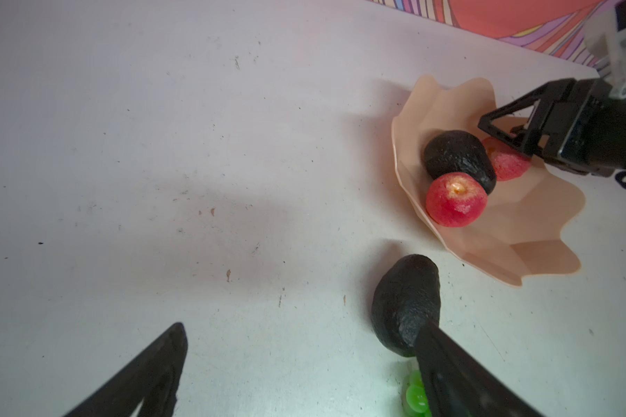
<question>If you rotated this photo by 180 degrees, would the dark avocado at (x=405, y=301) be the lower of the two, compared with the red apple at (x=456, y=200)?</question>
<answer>no</answer>
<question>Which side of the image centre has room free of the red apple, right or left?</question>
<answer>left</answer>
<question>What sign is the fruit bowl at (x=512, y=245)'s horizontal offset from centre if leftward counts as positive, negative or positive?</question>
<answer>negative</answer>
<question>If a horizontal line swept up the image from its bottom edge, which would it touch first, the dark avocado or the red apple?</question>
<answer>the dark avocado</answer>
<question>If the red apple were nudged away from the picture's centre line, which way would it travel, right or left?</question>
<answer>right</answer>
